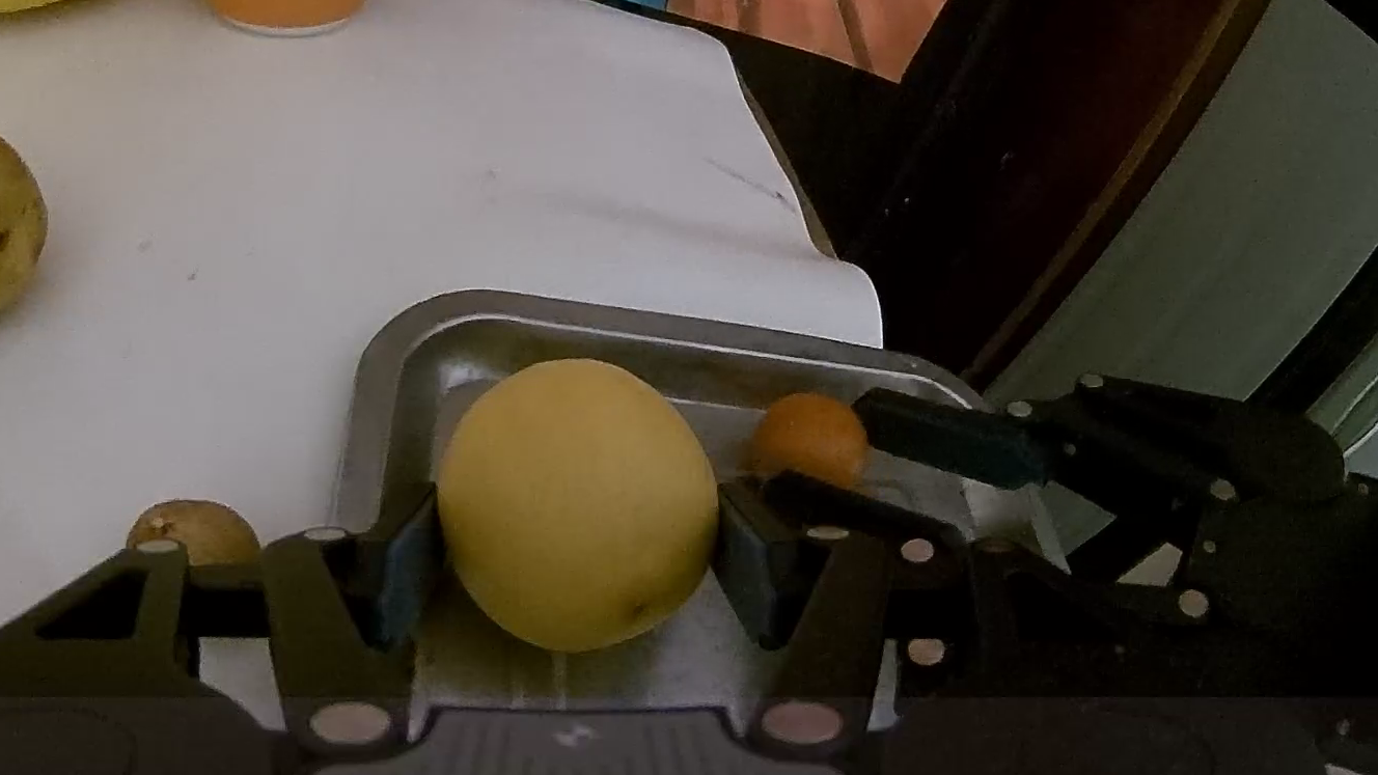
> Is the metal tray near x=445, y=349 down or up from the large round pale-yellow fruit near x=578, y=503 as it appears in the image?
A. up
B. down
A
> If the robot picked up the large round pale-yellow fruit near x=578, y=503 and carried it to the metal tray near x=445, y=349, would that object end up farther from the camera or closer to it than where it started?
A. closer
B. farther
B
> Does the large round pale-yellow fruit near x=578, y=503 span more than 2cm in width?
A. No
B. Yes
B
> Choose right or left: which way should the metal tray near x=445, y=349 move to be centred horizontally in this photo?
A. right
B. left
A
